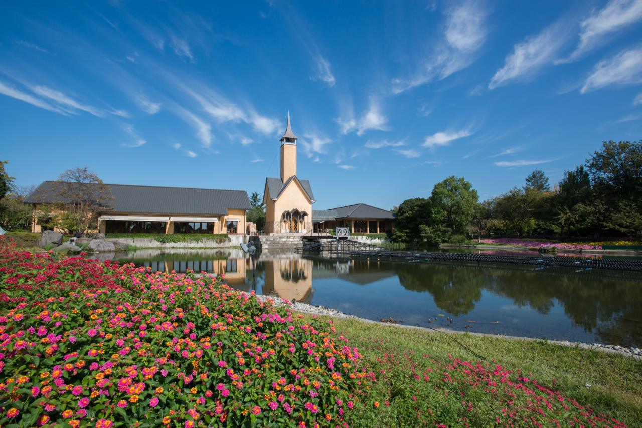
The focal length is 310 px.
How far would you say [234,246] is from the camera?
3003 centimetres

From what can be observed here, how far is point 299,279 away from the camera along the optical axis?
1288 cm

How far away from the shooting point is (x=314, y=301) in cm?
905

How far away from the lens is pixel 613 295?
376 inches

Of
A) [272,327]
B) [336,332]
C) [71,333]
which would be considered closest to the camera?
[71,333]

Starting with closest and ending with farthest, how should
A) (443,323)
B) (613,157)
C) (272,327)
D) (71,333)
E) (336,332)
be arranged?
1. (71,333)
2. (272,327)
3. (336,332)
4. (443,323)
5. (613,157)

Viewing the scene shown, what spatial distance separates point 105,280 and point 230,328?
2.17m

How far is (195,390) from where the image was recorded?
2074mm

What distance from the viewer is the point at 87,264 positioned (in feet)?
14.0

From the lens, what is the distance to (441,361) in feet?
12.6

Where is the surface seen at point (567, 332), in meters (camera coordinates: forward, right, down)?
(6.38, 5.14, 2.47)

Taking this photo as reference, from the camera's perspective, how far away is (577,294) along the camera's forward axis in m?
9.76

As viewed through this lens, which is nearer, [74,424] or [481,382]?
[74,424]

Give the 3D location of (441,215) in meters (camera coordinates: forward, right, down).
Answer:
(30.41, 11.92, 0.17)

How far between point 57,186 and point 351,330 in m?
32.1

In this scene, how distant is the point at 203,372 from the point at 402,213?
35.2m

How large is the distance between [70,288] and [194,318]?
1469 millimetres

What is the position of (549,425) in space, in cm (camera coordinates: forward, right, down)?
(259, 193, 179)

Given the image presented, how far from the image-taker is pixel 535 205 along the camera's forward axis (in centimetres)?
3412

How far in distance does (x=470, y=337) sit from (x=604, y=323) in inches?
165

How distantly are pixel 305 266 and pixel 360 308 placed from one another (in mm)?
8682

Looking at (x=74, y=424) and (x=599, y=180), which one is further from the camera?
(x=599, y=180)

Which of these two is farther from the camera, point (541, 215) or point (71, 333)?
point (541, 215)
